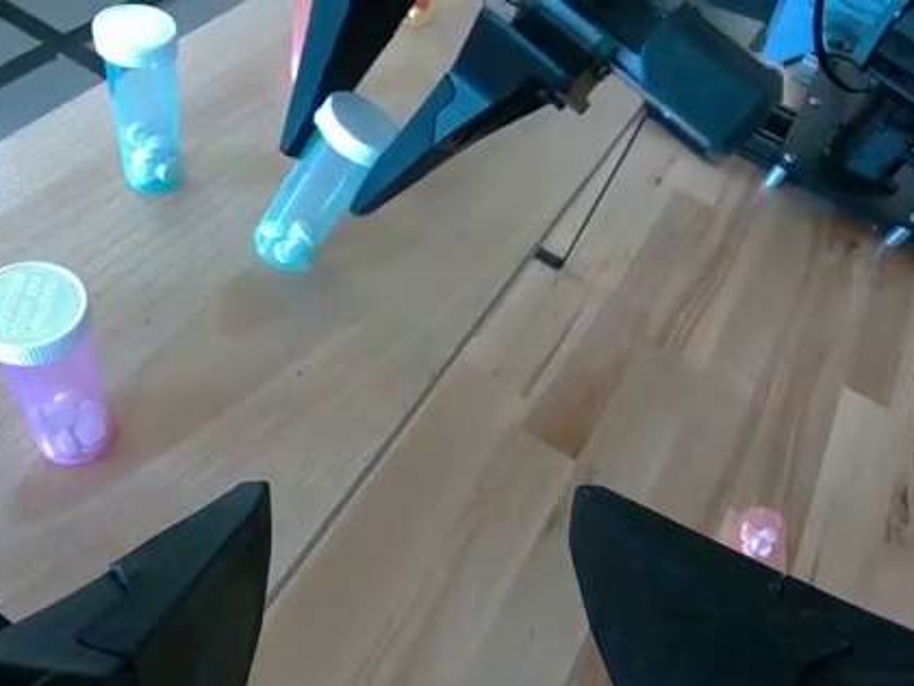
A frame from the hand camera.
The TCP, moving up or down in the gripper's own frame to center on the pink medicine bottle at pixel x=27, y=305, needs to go 2.0cm up.
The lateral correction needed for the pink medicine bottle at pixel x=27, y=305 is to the left.
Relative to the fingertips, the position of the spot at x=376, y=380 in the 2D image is higher.
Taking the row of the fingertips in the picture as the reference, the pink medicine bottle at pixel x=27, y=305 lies above it.
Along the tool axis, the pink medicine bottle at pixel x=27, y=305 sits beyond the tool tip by 6.2cm.
